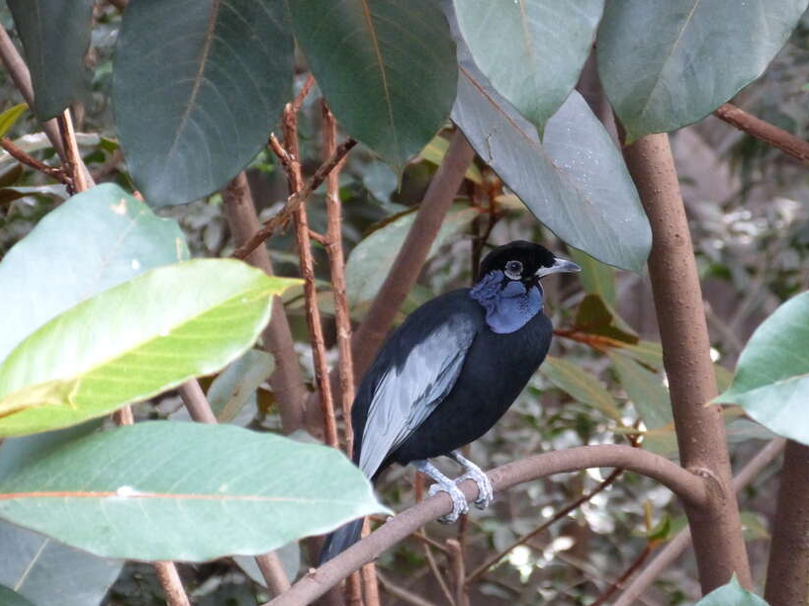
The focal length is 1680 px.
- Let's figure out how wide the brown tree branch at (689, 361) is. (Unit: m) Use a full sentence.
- Measured across, the brown tree branch at (689, 361) comes to 0.04m.
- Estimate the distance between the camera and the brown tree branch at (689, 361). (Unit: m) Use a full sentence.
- In camera coordinates, the brown tree branch at (689, 361) has a depth of 1.41m.
